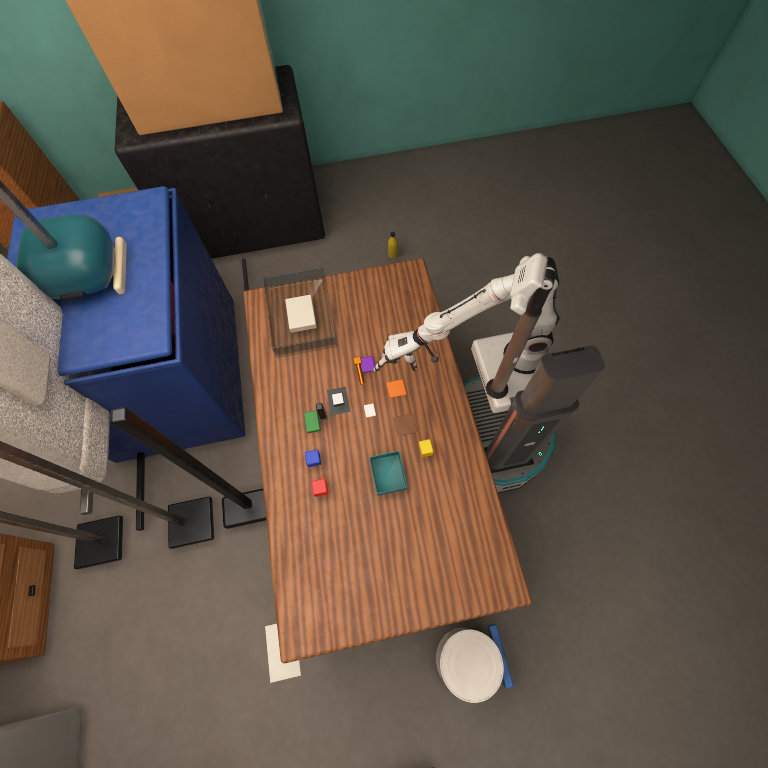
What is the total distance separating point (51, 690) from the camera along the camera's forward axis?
2.308 metres

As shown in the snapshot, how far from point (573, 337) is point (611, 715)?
2.060 meters

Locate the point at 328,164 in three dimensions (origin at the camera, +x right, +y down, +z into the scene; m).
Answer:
(-0.451, -1.782, 3.831)

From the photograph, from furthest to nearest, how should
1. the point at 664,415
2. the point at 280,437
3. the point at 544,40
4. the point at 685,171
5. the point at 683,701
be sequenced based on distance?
the point at 685,171, the point at 544,40, the point at 664,415, the point at 683,701, the point at 280,437

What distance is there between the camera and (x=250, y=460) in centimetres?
278.2

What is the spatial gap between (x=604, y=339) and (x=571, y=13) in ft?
7.314

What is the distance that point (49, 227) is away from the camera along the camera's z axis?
1918mm

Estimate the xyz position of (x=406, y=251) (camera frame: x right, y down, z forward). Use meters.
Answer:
(0.163, -0.962, 3.426)

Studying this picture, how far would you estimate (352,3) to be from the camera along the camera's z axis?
2.877 m

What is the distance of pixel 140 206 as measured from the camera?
89.94 inches

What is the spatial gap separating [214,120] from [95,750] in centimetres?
321.3

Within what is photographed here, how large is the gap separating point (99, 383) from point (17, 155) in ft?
6.419

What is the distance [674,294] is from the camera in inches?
126.36

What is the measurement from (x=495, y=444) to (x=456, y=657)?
97.2 centimetres

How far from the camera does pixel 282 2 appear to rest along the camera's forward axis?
279.8cm

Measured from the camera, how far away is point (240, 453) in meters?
2.802

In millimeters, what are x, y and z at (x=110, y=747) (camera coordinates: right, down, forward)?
(-1278, 1698, 2205)

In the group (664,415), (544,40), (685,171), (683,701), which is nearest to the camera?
(683,701)

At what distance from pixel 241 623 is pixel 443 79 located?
12.332 feet

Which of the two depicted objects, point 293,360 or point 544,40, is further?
point 544,40

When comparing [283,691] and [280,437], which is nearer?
[280,437]

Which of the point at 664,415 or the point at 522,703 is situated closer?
the point at 522,703

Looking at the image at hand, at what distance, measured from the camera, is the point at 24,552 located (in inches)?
92.96
